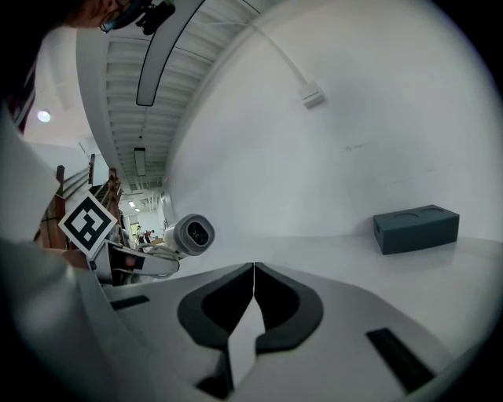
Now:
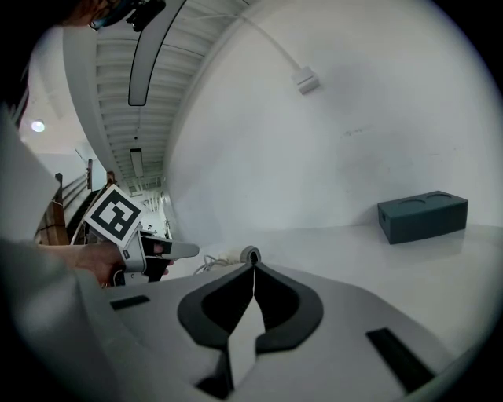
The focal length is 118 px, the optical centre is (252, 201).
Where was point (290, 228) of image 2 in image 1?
[288, 235]
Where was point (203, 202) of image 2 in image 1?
[204, 205]
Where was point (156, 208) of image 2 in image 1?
[155, 207]
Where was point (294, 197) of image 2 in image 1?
[294, 206]
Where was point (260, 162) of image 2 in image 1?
[263, 171]
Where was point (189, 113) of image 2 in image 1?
[195, 117]
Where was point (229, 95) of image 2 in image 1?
[236, 103]
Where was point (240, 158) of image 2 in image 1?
[243, 166]
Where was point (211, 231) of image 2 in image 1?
hidden
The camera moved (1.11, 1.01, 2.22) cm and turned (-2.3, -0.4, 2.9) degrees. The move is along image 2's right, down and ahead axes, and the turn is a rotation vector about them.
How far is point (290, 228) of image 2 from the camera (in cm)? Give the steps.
In image 1: (288, 235)
Lens distortion: small
Without the rotation = (288, 235) rotated by (2.3, 0.4, -2.9) degrees = (290, 228)
Disparity in x = 290 - 290 = 0 px, too small to triangulate
Estimated depth ≈ 53.8 cm
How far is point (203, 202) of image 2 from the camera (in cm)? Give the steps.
In image 1: (204, 205)
Lens distortion: small
Without the rotation = (204, 205) rotated by (2.3, 0.4, -2.9) degrees = (205, 203)
Disparity in x = 205 - 203 = 2 px, too small to triangulate
Estimated depth ≈ 114.7 cm
